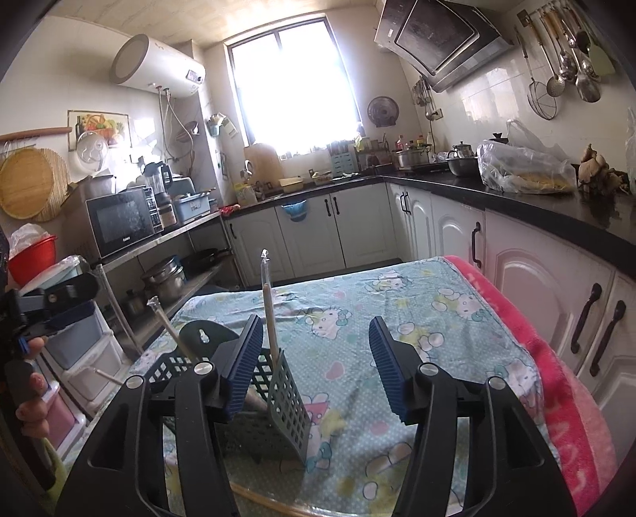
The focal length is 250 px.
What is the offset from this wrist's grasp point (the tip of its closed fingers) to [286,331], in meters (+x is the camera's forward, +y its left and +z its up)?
(0.331, 0.059, -0.098)

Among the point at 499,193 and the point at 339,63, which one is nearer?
the point at 499,193

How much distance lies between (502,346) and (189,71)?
7.811 ft

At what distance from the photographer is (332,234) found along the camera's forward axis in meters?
1.774

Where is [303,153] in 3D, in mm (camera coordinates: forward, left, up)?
(2123, 121, 1010)

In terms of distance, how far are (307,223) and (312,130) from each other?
1.034m

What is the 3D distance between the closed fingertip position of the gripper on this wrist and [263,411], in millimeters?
101

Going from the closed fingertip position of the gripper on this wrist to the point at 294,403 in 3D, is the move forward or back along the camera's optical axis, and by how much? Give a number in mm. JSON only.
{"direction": "forward", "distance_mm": 91}

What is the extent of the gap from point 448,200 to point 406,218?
63.8 cm

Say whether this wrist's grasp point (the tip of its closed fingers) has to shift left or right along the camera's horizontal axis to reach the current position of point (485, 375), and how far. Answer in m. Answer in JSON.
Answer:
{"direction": "right", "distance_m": 0.214}

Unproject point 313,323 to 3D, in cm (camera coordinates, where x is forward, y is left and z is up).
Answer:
(46.3, 0.4, -12.0)

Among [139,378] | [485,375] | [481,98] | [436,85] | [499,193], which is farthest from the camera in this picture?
[436,85]

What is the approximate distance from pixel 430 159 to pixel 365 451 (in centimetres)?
170.3

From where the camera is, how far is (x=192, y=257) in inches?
65.89

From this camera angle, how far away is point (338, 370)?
0.329 meters

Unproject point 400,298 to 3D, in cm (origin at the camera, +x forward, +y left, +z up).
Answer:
(46.5, -16.9, -7.4)

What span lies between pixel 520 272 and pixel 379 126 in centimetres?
199.8

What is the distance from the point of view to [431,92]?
1.397 m

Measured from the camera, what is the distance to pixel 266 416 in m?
0.166

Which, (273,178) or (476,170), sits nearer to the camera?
(476,170)

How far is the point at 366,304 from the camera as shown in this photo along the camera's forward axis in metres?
0.483

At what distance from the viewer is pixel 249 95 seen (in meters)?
2.020

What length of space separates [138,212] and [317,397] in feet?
3.889

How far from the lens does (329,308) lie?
1.645ft

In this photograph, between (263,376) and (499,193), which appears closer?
(263,376)

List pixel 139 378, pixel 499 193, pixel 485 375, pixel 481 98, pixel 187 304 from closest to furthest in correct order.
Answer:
1. pixel 139 378
2. pixel 485 375
3. pixel 499 193
4. pixel 187 304
5. pixel 481 98

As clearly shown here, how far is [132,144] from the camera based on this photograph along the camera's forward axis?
48.72 inches
